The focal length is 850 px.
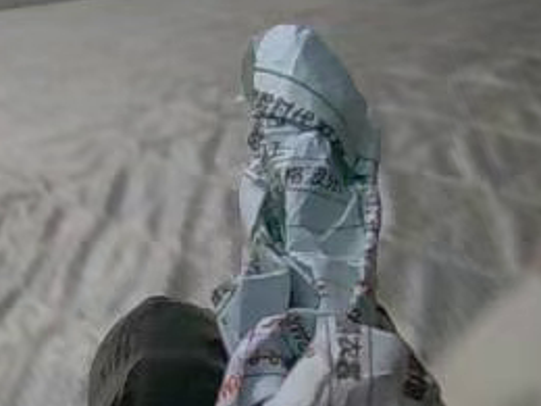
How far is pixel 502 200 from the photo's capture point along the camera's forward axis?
59.2cm

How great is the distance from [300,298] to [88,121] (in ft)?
2.598

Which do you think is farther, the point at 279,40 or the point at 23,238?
the point at 23,238

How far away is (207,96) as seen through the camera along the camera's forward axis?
85.4 cm

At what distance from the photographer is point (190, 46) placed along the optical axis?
1.029m

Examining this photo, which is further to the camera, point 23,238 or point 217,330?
point 23,238

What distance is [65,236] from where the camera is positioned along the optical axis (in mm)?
620

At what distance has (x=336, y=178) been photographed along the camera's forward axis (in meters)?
0.082

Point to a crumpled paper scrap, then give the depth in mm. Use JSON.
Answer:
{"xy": [306, 402], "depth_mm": 61}

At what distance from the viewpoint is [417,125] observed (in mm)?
721

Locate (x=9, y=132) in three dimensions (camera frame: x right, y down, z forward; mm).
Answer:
(-263, -71, 837)

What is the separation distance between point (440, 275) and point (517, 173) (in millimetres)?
146

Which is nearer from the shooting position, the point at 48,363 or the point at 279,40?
the point at 279,40

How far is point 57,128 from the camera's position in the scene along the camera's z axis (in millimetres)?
831

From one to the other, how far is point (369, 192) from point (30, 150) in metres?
0.747

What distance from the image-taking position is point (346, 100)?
0.294 ft

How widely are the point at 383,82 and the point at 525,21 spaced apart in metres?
0.206

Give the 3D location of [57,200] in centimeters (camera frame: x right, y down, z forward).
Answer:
(-17.4, -0.1, 67.9)
